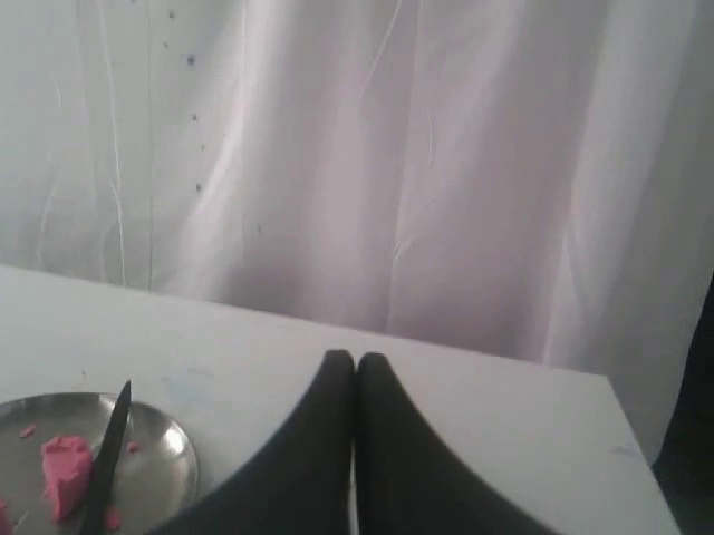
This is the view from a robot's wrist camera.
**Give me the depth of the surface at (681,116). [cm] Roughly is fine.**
62 cm.

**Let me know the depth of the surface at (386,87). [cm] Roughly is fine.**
69 cm.

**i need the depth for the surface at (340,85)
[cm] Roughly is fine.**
70 cm.

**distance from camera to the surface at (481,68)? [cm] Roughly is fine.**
66 cm.

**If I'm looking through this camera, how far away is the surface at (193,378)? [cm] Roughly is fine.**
66 cm.

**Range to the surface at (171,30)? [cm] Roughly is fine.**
73 cm.

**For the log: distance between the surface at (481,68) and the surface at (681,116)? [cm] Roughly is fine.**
23 cm.

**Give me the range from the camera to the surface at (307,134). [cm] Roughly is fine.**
73 cm.

